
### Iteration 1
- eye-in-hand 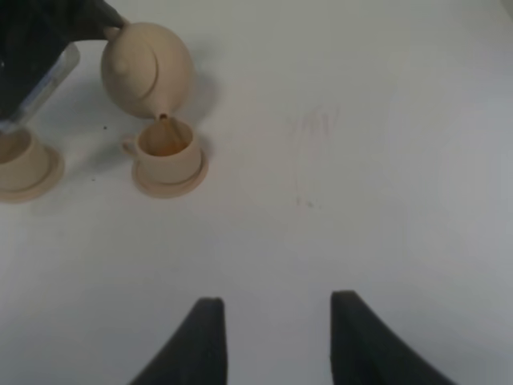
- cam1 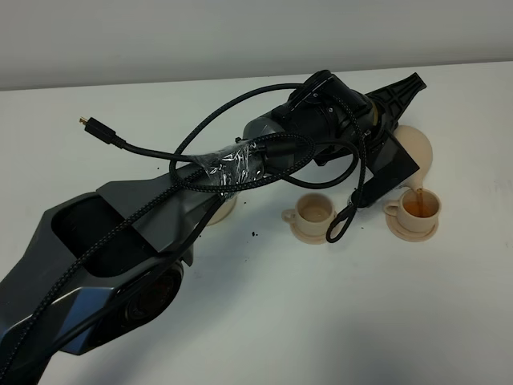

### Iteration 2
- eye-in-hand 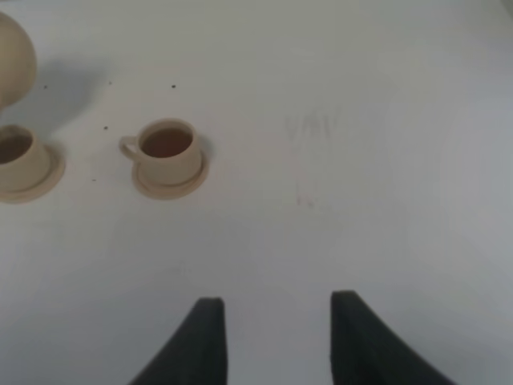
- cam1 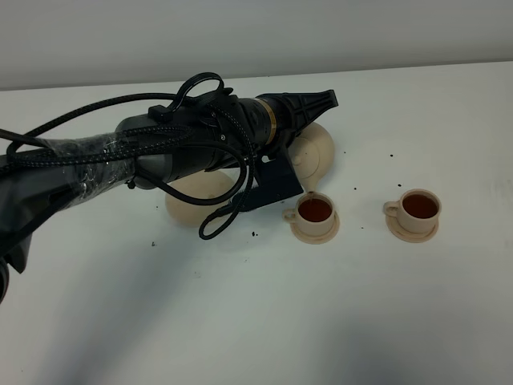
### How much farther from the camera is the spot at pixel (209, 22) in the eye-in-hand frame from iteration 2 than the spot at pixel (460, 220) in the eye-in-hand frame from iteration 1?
20.9 centimetres

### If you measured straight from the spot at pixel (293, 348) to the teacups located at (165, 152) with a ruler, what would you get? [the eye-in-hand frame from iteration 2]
22.2 centimetres

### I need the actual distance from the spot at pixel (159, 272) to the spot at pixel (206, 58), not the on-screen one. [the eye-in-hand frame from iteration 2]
29.5 centimetres

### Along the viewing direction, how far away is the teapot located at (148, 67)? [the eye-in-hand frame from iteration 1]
41.6 centimetres

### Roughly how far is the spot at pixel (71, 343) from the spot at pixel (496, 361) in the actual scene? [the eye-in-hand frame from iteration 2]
31.9 centimetres

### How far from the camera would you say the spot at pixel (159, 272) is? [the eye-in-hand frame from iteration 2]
41.7 centimetres

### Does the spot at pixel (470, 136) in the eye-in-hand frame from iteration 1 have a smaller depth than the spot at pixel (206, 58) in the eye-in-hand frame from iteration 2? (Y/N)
Y

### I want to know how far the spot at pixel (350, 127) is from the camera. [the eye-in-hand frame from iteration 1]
51.4 centimetres

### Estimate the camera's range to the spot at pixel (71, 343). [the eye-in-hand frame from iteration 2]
38.0 centimetres

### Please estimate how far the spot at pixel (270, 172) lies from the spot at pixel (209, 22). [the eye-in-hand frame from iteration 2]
27.0 centimetres

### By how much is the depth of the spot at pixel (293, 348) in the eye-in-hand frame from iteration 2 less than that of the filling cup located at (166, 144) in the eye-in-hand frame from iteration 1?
10.7 centimetres

